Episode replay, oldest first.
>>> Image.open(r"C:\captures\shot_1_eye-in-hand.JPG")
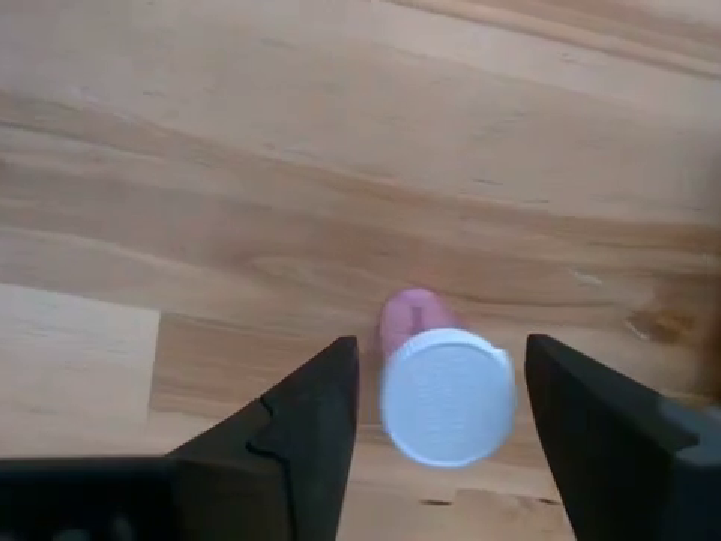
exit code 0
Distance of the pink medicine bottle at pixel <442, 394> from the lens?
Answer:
9.1 cm.
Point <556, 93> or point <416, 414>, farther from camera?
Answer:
Point <556, 93>.
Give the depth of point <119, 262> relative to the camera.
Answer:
15.0 cm.
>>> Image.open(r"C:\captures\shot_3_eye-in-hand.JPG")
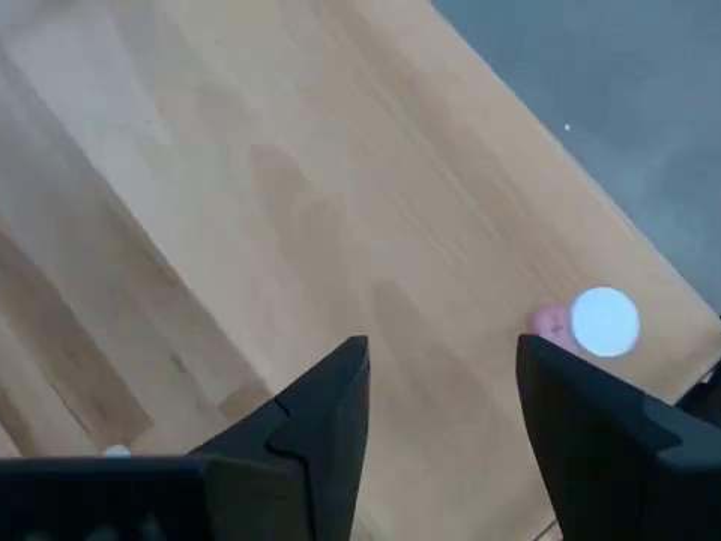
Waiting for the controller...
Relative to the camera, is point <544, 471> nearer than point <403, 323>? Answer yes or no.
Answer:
Yes.
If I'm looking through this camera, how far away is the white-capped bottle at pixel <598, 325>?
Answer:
18.0 cm.
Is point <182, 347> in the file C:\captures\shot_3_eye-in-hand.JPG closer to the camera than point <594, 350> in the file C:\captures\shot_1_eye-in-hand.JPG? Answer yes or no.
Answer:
No.
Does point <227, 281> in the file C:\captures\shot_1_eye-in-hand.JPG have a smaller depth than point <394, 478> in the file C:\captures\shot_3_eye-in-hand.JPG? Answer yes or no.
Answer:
Yes.
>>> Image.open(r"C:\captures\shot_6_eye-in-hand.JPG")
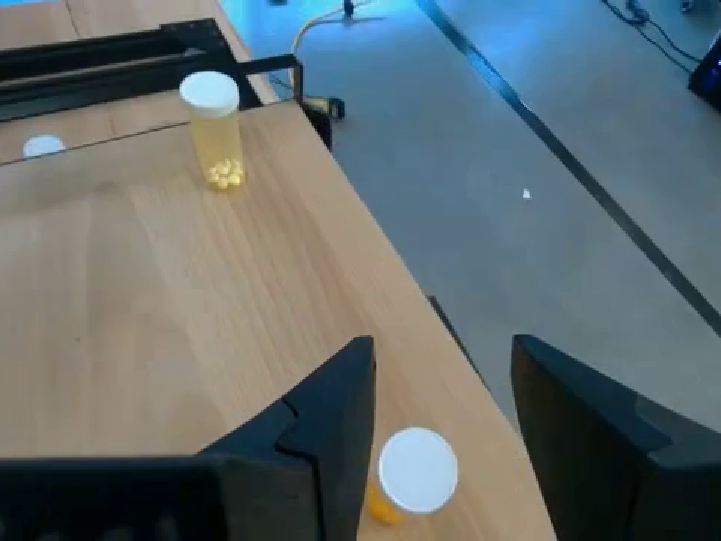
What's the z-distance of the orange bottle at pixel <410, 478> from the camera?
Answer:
15.4 cm.
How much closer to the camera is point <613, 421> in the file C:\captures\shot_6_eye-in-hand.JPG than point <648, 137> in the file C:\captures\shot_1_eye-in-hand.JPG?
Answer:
8.0 cm.
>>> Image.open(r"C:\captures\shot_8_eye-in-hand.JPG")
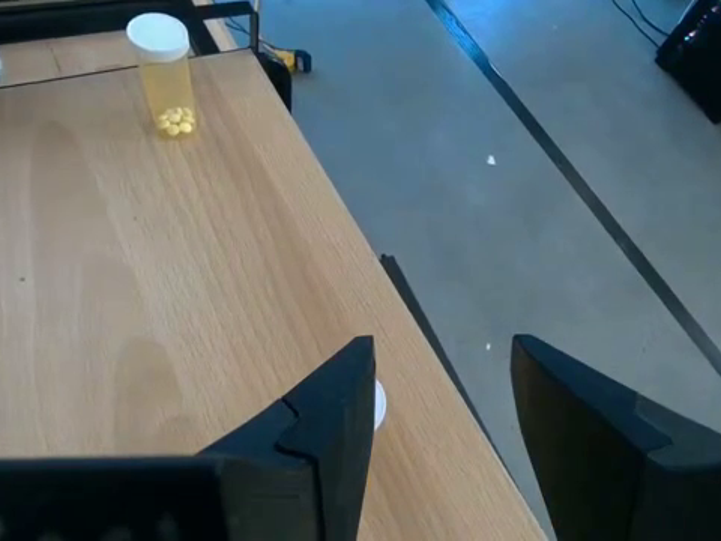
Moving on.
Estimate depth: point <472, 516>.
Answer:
22.0 cm.
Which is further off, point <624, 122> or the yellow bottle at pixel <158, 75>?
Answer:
Point <624, 122>.
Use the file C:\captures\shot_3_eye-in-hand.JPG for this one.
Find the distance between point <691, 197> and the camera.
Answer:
123.0 cm.
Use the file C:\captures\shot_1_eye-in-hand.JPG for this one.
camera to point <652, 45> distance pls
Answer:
13.9 cm.
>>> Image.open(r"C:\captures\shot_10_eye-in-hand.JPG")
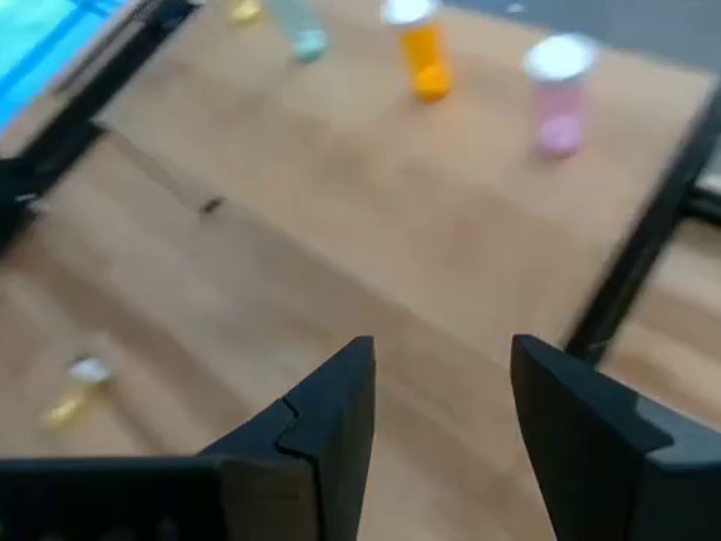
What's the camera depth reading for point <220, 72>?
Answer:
38.2 cm.
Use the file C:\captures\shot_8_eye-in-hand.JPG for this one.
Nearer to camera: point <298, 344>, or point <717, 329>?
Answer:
Point <298, 344>.
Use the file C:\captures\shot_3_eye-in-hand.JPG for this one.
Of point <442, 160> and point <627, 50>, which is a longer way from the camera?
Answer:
Point <627, 50>.
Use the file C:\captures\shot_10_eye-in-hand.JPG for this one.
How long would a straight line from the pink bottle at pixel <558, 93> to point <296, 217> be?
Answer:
16.1 cm.
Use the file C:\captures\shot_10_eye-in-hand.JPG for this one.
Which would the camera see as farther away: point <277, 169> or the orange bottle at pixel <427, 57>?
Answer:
Point <277, 169>.
